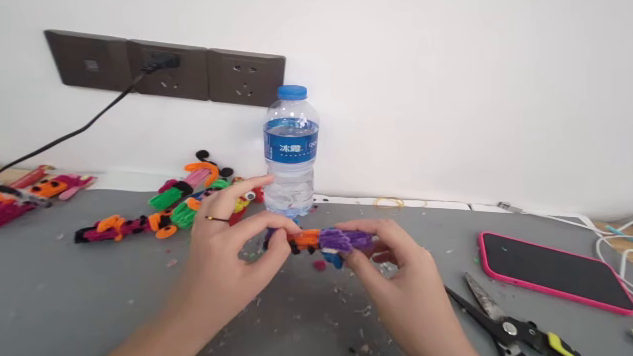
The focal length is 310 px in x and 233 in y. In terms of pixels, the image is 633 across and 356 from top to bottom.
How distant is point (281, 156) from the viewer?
1.156ft

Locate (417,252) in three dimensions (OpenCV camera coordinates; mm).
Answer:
(82, 76, 282)

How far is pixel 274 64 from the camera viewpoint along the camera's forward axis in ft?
1.01

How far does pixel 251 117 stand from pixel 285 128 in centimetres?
7.6

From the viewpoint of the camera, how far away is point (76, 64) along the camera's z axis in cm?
32.4

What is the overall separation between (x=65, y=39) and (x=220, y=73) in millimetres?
168

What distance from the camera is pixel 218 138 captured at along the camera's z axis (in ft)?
1.39

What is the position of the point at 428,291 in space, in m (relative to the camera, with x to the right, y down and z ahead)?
(0.084, 0.107, 0.270)

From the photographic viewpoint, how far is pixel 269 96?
34.1cm

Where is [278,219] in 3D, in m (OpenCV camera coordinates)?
(-0.033, 0.045, 0.298)

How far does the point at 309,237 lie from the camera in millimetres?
317

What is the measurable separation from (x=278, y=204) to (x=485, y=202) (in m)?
0.32

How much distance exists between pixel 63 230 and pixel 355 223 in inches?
13.17

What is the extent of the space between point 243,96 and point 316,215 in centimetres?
23.3

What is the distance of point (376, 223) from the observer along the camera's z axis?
30.4 cm

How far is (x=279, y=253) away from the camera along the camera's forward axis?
0.29 metres

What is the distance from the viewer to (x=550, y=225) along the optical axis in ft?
1.57
